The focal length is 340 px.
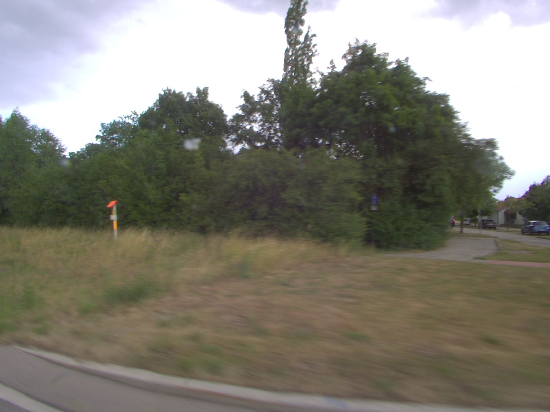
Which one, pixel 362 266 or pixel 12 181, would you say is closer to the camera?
pixel 362 266

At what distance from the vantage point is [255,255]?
330 inches

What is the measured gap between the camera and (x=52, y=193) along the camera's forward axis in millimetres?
22234

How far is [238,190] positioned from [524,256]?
42.8 feet

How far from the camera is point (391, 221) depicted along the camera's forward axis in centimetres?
1782

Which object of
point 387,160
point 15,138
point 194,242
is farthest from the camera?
point 15,138

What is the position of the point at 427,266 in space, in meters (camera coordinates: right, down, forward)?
(4.36, 1.68, 9.65)

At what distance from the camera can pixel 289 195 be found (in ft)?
44.8

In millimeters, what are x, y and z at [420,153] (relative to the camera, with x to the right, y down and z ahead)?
(7631, -2644, 17798)

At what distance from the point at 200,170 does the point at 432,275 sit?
40.3 ft

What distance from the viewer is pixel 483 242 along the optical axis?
2248 centimetres

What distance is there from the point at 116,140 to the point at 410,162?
3139cm

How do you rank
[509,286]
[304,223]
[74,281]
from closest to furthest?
[509,286] → [74,281] → [304,223]

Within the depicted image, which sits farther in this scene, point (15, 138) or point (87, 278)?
point (15, 138)

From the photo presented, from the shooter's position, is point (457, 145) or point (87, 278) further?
point (457, 145)

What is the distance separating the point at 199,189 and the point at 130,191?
12.4 ft

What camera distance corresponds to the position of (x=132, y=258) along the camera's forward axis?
388 inches

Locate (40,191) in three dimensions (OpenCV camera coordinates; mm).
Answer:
(-15543, -903, 22301)

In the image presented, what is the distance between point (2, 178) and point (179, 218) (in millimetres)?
23802

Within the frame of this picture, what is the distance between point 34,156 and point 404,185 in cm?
2966

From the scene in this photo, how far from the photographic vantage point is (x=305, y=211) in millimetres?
13831

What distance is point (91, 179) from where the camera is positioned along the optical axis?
21209 millimetres

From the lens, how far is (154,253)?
28.0 feet
